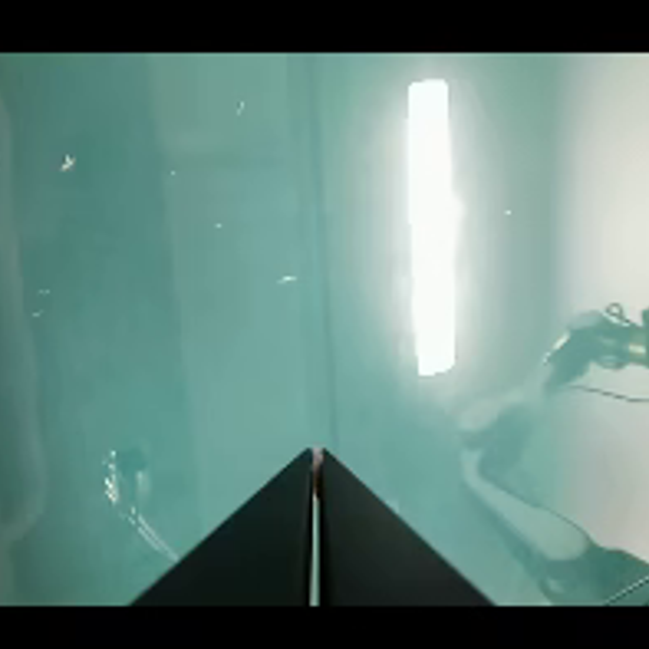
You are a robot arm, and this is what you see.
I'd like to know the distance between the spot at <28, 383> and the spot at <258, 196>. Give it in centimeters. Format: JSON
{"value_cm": 15.5}
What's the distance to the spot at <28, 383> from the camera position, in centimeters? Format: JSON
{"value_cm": 39.0}
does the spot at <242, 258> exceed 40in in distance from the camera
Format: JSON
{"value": false}
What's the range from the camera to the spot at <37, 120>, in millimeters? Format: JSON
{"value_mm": 366}
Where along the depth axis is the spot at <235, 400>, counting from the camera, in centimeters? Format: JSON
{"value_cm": 45.4}
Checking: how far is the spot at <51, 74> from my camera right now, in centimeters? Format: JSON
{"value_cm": 36.5}
